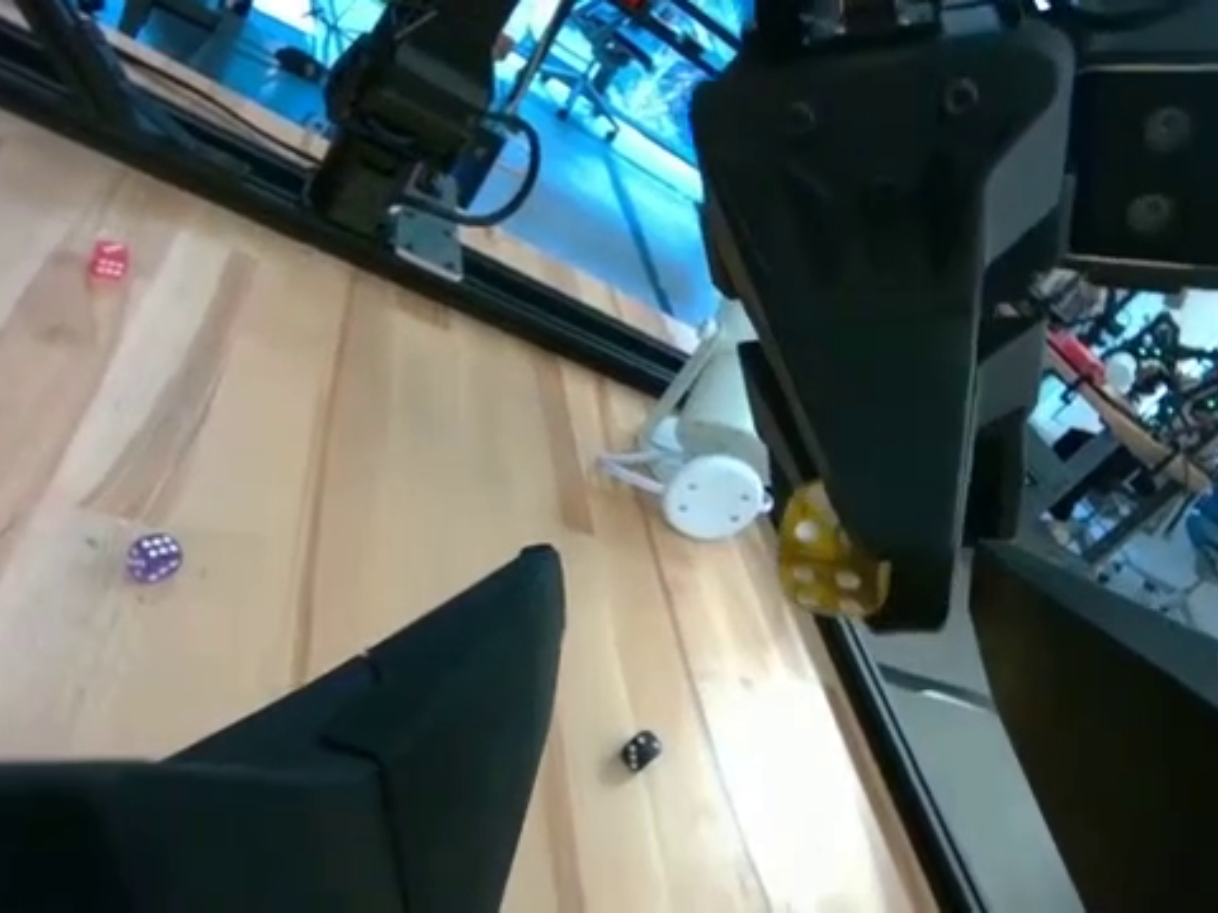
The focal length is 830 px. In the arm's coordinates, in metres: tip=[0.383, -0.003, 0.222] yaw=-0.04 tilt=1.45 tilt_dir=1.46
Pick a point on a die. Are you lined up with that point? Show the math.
Die: pixel (643, 749)
Where the gripper would land if lowered straight down: (789, 593)
Error right in the picture ≈ 0.095 m, ignoring height (the point only appears left of the landing spot because of the viewpoint)
Error up in the picture ≈ 0.188 m, ignoring height (the point only appears below the landing spot because of the viewpoint)
Picture right, in the arm's axes = (cos(yaw), sin(yaw)) = (cos(-0.04), sin(-0.04)) = (0.999, -0.040)
Picture up, in the arm's axes = (-sin(yaw), cos(yaw)) = (0.040, 0.999)
Move = error right × picture right + error up × picture up = 0.095 × (0.999, -0.040) + 0.188 × (0.040, 0.999) = (0.102, 0.184) m
Goal = tip + move = (0.383, -0.003) + (0.102, 0.184) = (0.485, 0.181) m
Distance to move = √(0.102² + 0.184²) = 0.210 m
Lined up (within 0.02 m)? 0.210 ≥ 0.02, so no
